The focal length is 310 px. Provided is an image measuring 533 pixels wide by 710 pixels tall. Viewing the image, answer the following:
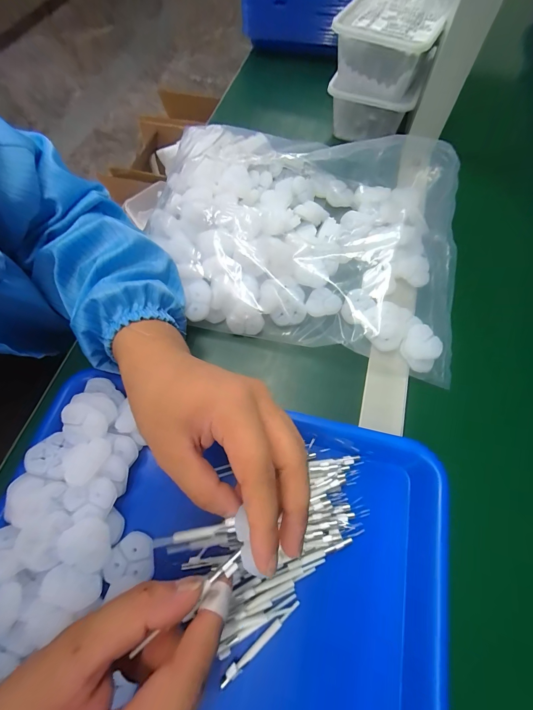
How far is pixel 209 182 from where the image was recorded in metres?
0.336

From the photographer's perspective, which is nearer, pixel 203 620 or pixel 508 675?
pixel 203 620

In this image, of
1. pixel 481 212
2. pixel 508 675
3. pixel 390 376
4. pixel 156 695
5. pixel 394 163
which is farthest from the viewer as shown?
pixel 481 212

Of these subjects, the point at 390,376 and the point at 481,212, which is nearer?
the point at 390,376

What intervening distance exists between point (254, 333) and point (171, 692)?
251mm

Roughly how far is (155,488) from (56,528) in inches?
2.85

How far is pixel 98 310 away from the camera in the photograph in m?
0.227

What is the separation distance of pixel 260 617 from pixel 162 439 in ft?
0.490

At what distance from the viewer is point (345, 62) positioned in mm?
375

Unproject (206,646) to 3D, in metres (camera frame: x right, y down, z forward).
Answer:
(-0.029, 0.142, 0.149)

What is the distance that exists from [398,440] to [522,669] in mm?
645

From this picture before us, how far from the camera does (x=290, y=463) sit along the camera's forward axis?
7.33 inches

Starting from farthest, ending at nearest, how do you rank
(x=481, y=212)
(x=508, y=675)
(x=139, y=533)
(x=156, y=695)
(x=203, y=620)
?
(x=481, y=212) > (x=508, y=675) > (x=139, y=533) > (x=203, y=620) > (x=156, y=695)

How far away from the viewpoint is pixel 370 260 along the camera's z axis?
0.966 ft

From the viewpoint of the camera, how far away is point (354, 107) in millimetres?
405

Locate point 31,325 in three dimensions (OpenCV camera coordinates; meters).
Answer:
(-0.207, -0.026, 0.269)

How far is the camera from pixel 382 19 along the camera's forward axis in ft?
1.150

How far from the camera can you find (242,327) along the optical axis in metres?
0.316

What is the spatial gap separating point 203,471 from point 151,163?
0.938 meters

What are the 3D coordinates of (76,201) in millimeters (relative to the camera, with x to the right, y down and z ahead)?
(-172, -139, 277)

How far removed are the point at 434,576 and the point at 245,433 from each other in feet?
0.699

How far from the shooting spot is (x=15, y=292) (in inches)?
9.83

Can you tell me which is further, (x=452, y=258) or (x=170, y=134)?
(x=170, y=134)
